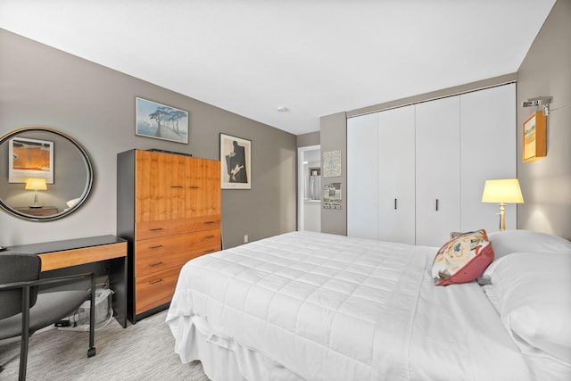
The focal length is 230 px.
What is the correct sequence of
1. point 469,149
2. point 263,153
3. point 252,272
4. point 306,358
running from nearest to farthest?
point 306,358 → point 252,272 → point 469,149 → point 263,153

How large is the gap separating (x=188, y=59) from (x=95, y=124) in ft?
4.05

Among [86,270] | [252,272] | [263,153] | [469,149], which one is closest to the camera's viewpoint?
[252,272]

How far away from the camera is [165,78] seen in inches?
109

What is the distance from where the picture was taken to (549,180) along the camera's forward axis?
5.91ft

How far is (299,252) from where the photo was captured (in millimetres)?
2039

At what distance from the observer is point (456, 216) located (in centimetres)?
301

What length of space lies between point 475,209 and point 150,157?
3.93 m

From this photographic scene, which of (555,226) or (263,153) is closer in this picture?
(555,226)

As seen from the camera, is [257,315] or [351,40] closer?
[257,315]

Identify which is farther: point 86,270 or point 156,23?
point 86,270

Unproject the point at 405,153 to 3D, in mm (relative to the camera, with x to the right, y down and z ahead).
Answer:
(1787, -558, 3369)

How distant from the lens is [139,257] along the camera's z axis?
89.1 inches

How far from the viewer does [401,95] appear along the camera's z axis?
3299 millimetres

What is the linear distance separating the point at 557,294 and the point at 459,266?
0.56 meters

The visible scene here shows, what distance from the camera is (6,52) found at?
1977 mm

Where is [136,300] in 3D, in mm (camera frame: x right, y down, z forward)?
(-1470, 1086, 2238)

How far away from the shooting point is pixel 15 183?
6.59 feet

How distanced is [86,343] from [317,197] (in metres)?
5.17

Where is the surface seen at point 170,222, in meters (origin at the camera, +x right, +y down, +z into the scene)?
(-1.28, 0.36, 2.52)

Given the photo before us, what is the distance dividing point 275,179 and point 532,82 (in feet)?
12.6

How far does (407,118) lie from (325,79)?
1.45m

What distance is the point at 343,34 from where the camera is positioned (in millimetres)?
1994
